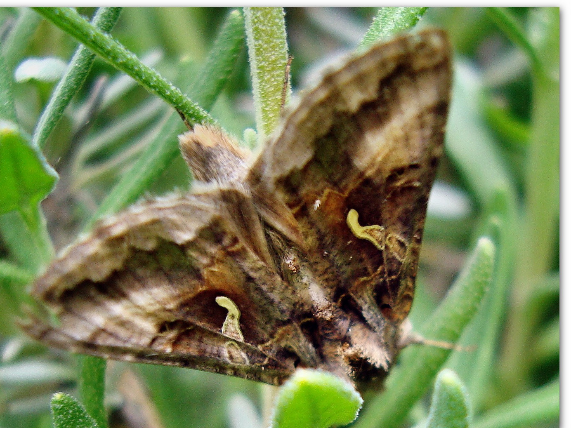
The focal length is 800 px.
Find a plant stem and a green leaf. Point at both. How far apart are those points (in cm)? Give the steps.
Plant stem: at (536, 202), depth ≈ 6.2 cm
Green leaf: at (173, 125), depth ≈ 4.8 cm
Gap in the image plane ≈ 2.7 cm
Depth gap = 6.2 - 4.8 = 1.4 cm
Total distance = √(gap in the image plane² + depth gap²) = √(2.7² + 1.4²) = 3.0 cm
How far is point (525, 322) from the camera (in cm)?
6.3
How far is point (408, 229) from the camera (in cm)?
4.4
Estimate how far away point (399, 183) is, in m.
0.043
